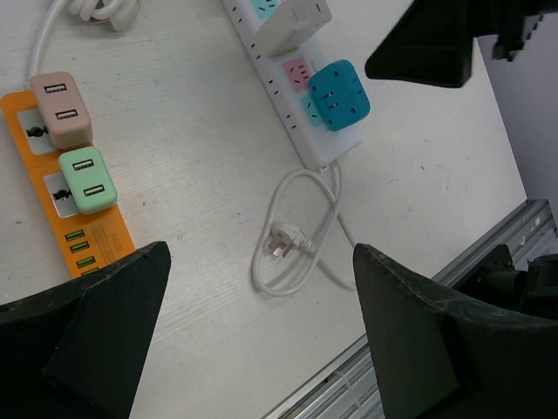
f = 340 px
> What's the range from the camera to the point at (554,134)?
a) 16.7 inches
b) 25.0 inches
b
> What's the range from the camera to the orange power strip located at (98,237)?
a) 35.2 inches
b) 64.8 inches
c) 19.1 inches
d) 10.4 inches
d
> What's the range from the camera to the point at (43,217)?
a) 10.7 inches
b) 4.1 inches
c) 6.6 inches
a
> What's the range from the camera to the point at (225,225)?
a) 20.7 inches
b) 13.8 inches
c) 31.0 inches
b
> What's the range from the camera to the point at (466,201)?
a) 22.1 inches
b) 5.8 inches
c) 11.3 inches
a
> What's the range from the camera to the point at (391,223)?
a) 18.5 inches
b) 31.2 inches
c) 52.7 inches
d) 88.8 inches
a
